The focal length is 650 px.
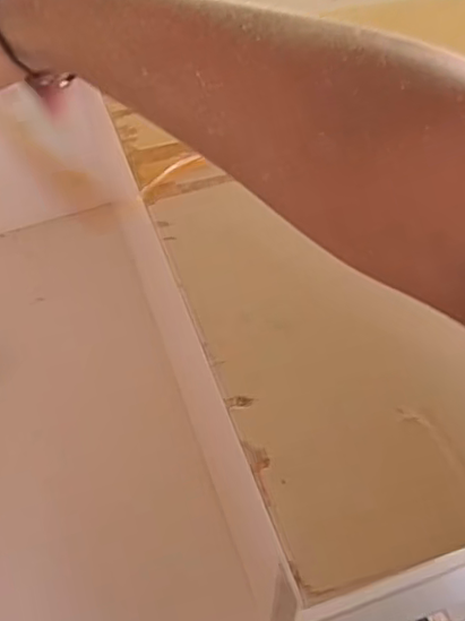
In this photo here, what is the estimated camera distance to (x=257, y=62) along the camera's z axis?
219 mm

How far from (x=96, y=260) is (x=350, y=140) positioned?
55.4 cm

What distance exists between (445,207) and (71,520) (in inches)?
18.79

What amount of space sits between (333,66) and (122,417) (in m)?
0.469

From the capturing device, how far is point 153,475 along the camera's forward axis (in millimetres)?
598

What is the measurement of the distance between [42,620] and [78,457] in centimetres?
13.9

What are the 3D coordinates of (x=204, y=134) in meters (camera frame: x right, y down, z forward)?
(-0.011, -0.064, 0.237)

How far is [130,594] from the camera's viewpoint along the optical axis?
54.6 centimetres

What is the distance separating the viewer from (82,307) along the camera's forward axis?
26.92 inches

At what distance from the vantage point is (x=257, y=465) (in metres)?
0.305

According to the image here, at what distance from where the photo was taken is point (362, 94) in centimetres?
20.6

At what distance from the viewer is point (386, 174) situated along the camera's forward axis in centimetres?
20.9

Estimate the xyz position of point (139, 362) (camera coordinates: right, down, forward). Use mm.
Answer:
(-92, 51, 637)

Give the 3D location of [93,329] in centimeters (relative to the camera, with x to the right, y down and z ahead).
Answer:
(-14.3, 1.9, 66.2)

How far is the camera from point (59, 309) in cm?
68.6

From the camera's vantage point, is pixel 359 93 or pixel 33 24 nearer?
pixel 359 93

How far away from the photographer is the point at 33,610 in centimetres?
52.9

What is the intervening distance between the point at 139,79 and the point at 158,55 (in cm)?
1.2

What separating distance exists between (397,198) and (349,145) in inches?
0.91
